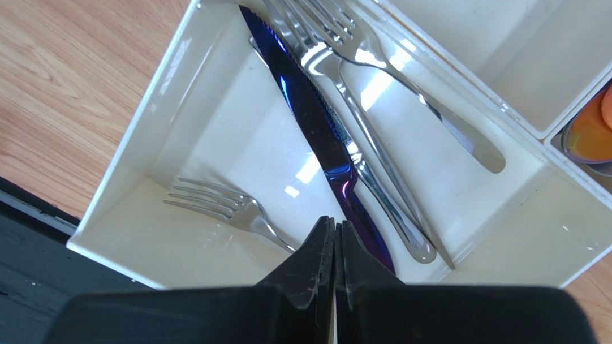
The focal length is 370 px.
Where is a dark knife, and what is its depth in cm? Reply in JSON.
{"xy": [305, 101], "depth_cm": 21.4}
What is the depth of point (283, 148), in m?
0.231
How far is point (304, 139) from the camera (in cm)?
22.9
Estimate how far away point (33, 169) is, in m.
0.233
